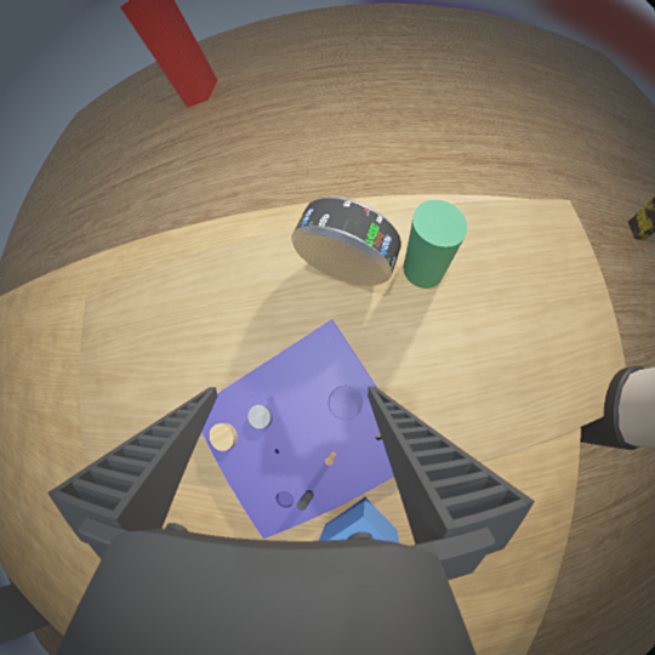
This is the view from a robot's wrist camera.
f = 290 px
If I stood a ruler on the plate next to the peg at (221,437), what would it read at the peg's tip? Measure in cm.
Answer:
0.8
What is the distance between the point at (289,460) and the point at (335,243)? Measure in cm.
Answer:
17.1
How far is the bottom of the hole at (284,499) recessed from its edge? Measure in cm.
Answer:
0.7
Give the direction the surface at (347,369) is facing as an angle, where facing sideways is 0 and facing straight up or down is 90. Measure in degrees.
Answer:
90
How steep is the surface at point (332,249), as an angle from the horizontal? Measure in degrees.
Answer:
90
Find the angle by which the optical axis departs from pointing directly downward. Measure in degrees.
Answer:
16
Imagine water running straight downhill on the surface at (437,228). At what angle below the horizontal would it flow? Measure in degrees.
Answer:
0
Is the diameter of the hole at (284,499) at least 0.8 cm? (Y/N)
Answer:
Y
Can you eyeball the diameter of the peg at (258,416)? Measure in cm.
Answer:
1.9
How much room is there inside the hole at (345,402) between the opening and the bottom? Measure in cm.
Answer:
0.5
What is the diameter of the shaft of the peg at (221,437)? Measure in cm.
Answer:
2.3
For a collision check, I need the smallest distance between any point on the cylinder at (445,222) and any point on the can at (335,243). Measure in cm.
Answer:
0.5
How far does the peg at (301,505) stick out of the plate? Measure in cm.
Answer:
2.7
